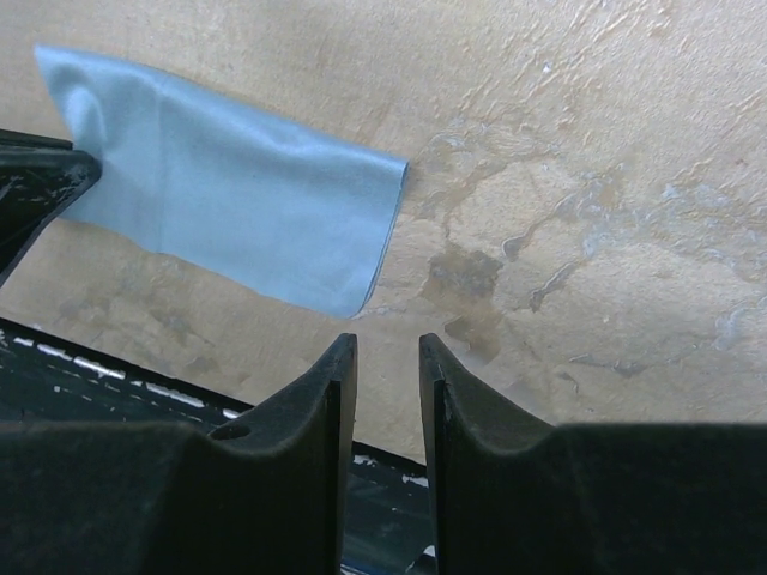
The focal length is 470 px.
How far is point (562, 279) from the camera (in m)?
0.16
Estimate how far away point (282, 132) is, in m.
0.16
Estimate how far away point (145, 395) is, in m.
0.22
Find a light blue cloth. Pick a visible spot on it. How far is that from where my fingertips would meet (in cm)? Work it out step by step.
Where the fingertips would meet: at (387, 343), depth ≈ 15.0 cm
Light blue cloth: at (217, 182), depth ≈ 17.4 cm
Forward = object depth - fingertip depth = 17.4 - 15.0 = 2.4 cm
Right of the fingertips ≈ -6.3 cm
Down from the fingertips ≈ -5.7 cm
Distance = √(forward² + right² + down²) = √(2.4² + (-6.3)² + (-5.7)²) = 8.8 cm
